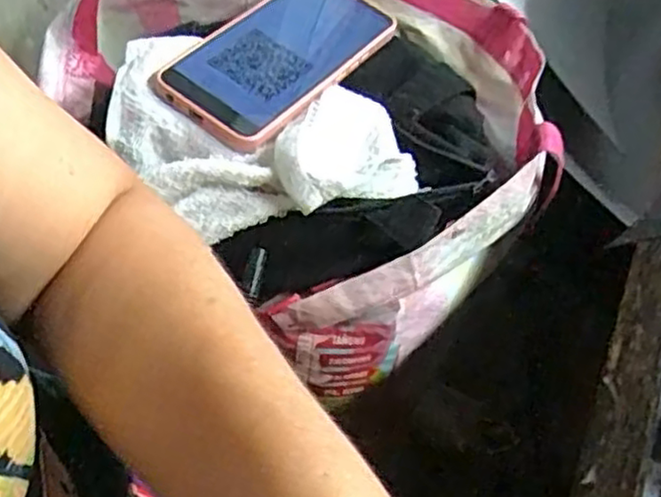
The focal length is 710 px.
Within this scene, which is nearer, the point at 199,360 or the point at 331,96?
the point at 199,360

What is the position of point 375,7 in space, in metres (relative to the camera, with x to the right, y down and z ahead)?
(0.030, -0.168, 0.506)

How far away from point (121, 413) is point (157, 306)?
0.041 meters

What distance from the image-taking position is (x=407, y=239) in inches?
15.38

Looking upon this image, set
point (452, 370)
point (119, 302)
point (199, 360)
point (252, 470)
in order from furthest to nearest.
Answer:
point (452, 370), point (119, 302), point (199, 360), point (252, 470)

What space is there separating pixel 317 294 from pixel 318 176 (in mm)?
65

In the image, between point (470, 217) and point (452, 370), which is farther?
point (452, 370)

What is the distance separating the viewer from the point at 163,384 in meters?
0.226

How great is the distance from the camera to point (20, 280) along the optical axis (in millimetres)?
252

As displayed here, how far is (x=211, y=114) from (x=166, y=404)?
22.8 cm

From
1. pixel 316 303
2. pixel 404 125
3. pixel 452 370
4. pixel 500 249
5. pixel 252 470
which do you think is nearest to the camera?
pixel 252 470

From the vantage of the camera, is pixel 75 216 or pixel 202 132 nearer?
pixel 75 216

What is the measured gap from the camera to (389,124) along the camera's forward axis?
1.411 ft

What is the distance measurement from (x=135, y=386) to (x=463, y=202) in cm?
24.0

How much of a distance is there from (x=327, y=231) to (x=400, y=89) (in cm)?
10.9

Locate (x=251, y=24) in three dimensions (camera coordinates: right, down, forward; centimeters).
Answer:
(-5.2, -14.7, 46.6)

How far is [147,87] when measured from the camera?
1.372ft

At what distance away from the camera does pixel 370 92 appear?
17.41 inches

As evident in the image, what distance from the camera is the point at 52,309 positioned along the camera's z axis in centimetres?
25.9

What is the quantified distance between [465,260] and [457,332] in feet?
1.232

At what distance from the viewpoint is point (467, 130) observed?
44.9 centimetres

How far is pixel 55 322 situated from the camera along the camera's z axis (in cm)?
25.8

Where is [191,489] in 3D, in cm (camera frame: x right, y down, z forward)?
(-4.3, 7.4, 21.3)
